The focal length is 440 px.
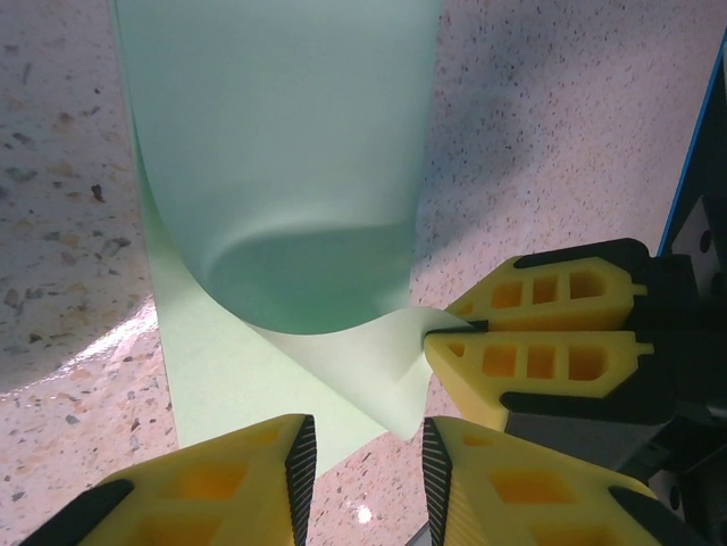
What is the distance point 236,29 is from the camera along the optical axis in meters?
0.10

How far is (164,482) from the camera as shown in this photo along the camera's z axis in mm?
62

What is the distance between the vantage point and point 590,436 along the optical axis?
0.11 m

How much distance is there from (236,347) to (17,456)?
0.05m

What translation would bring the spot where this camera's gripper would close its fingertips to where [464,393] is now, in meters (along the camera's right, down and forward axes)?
(0.029, 0.002, 0.041)

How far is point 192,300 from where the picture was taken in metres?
0.11

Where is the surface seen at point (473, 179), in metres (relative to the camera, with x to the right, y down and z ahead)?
(0.047, -0.040, 0.189)

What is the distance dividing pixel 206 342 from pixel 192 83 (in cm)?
6.6

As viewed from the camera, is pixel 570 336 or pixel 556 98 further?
pixel 556 98

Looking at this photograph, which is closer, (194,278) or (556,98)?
(194,278)

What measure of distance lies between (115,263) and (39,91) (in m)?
0.04

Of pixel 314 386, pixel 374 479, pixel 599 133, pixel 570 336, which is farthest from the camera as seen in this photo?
pixel 599 133

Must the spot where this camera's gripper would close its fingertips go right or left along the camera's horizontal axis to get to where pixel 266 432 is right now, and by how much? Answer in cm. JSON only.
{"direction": "left", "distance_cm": 1.9}

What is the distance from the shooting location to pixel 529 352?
0.415ft

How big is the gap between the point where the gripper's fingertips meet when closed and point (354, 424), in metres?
0.10

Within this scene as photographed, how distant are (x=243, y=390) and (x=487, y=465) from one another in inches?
3.48

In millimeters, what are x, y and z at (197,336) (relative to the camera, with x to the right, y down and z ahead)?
(-45, 17, 118)

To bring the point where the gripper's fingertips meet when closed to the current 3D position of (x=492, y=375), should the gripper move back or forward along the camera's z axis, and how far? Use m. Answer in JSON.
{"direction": "forward", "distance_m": 0.037}

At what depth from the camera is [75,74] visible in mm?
82

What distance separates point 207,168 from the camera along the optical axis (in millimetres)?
106

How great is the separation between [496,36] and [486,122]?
0.03 metres

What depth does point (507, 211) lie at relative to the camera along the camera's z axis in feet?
0.72

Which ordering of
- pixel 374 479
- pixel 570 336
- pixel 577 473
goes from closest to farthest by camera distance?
pixel 577 473, pixel 570 336, pixel 374 479

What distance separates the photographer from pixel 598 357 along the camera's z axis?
11.8cm

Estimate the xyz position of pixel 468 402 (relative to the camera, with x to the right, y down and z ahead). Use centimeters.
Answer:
(3.2, 3.9, 13.4)

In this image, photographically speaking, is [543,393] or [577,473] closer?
[577,473]

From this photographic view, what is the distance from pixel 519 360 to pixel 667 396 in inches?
1.41
